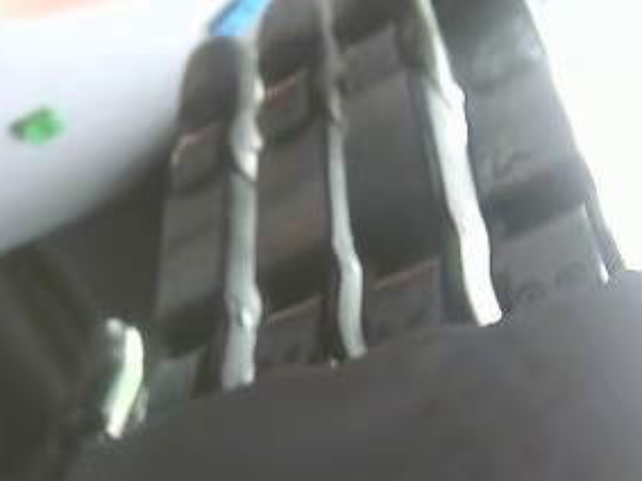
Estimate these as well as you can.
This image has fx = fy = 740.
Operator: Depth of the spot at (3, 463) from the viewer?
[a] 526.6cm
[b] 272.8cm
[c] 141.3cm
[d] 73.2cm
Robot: d
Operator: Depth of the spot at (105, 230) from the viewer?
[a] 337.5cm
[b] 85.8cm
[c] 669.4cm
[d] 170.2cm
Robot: b
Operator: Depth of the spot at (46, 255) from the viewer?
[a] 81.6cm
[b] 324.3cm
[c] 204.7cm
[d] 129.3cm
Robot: a
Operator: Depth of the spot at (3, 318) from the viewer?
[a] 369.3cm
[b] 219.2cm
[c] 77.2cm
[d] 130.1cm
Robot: c
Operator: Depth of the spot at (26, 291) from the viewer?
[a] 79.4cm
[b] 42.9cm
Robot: a
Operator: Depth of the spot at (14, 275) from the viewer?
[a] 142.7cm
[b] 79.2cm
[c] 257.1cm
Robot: b
